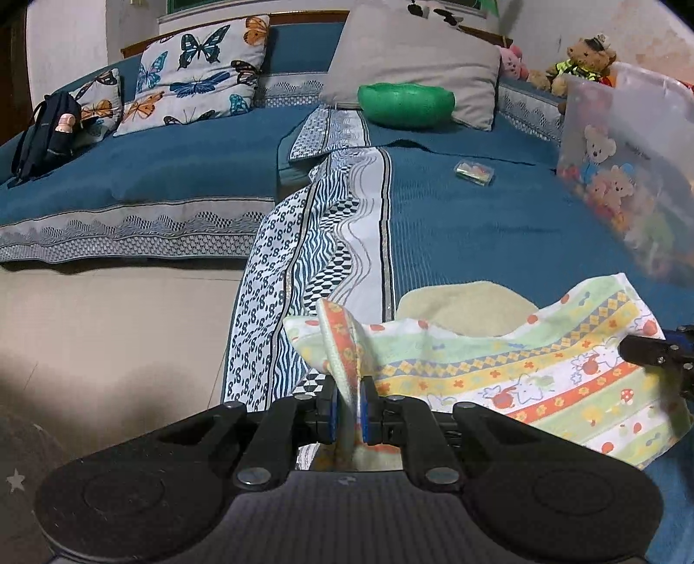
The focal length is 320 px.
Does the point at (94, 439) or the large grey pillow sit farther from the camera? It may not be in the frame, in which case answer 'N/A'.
The large grey pillow.

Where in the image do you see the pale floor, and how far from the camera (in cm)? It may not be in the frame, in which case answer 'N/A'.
(109, 330), 69 centimetres

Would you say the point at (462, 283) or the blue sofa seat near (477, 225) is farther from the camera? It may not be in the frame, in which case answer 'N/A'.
The blue sofa seat near (477, 225).

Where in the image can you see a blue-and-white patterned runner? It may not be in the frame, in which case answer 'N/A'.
(329, 242)

